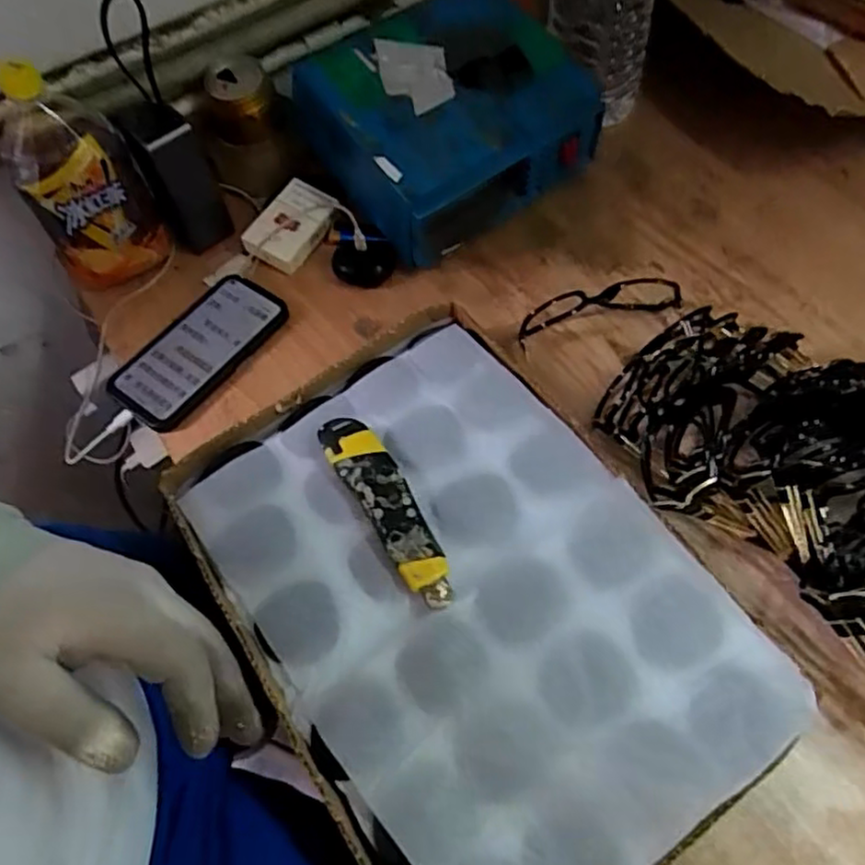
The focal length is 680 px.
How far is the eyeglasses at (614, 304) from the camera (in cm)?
59.5
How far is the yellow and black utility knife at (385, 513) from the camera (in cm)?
48.5
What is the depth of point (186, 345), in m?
0.618
